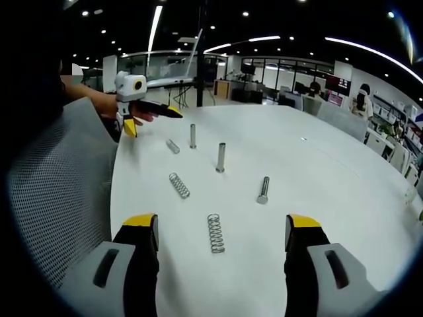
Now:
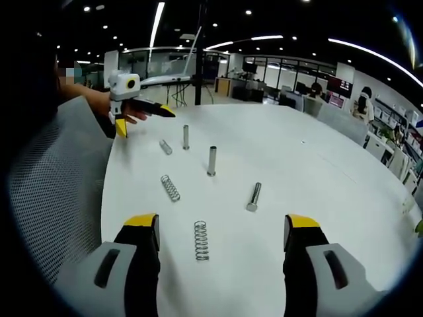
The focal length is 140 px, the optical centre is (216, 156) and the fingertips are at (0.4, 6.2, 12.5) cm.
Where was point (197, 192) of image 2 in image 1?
[207, 188]
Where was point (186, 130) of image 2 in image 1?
[193, 129]
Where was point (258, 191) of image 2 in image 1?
[267, 184]
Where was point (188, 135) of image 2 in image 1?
[194, 134]
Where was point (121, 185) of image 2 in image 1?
[130, 184]
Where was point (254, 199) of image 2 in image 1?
[264, 191]
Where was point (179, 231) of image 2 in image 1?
[188, 227]
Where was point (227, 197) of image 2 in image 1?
[237, 191]
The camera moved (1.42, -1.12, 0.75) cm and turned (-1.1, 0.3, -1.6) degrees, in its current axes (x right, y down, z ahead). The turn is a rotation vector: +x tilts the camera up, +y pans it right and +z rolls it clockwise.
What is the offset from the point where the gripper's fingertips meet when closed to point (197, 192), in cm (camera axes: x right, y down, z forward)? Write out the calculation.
In image 1: (207, 188)
Lens distortion: small
With the camera's turn undone = (207, 188) rotated by (1.1, -0.3, 1.6) degrees = (205, 185)
Parallax in x = 205 − 197 = 8 px, too small to triangulate
Depth by eye ≈ 22.4 cm
Right of the camera ≈ -3.1 cm
Down from the camera ≈ 5.9 cm
Offset = (right, down, depth) − fingertips = (-3.1, 5.9, 22.4) − (0.4, 6.2, 12.5) = (-3.5, -0.3, 9.9) cm
Would the fingertips close on that exact spot? no
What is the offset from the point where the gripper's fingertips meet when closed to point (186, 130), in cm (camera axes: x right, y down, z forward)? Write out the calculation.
In image 1: (193, 129)
Lens distortion: small
With the camera's turn undone = (193, 129) rotated by (1.1, -0.3, 1.6) degrees = (193, 126)
Parallax in x = 193 − 186 = 7 px, too small to triangulate
Depth by eye ≈ 30.2 cm
Right of the camera ≈ -6.6 cm
Down from the camera ≈ -5.8 cm
Offset = (right, down, depth) − fingertips = (-6.6, -5.8, 30.2) − (0.4, 6.2, 12.5) = (-7.0, -12.0, 17.7) cm
Would the fingertips close on that exact spot? no
